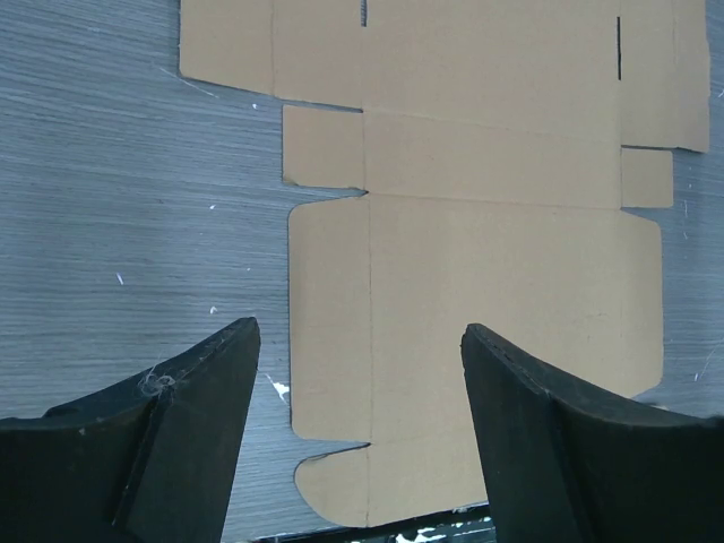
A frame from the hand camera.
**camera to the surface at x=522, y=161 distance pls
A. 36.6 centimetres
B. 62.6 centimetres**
A

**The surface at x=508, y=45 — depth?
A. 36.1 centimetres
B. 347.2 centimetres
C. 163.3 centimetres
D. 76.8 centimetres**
A

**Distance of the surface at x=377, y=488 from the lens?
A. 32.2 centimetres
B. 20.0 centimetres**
A

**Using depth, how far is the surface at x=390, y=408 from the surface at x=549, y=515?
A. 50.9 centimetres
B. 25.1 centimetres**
B

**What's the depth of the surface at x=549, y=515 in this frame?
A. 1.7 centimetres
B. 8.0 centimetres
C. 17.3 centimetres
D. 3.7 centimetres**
B

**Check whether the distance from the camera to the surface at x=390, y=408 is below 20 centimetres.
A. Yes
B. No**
B

